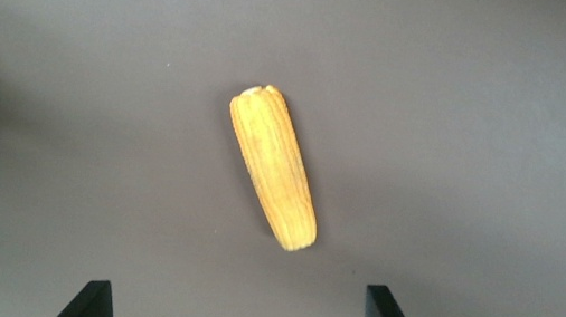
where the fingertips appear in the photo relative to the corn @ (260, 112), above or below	Below
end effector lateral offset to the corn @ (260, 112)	Right by 0.3 cm
